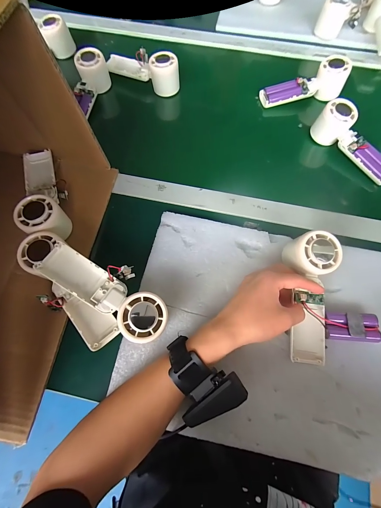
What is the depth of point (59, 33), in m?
0.50
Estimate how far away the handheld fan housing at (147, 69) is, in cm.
48.3
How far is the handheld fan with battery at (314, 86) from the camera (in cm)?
47.4
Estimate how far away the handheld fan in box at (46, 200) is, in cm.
36.4
